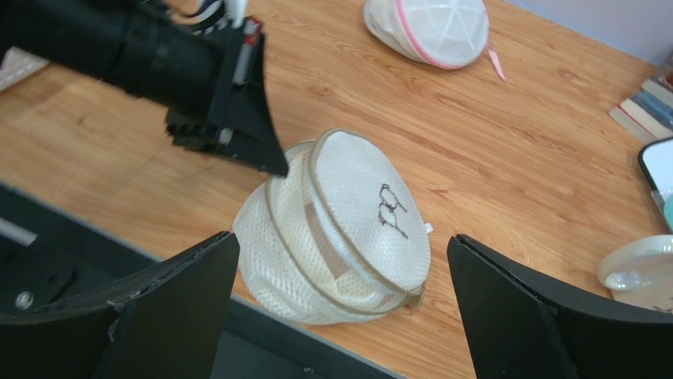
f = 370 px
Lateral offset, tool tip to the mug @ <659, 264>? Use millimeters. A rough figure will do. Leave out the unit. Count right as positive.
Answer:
282
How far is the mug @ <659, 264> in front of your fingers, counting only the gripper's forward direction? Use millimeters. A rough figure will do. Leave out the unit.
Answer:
83
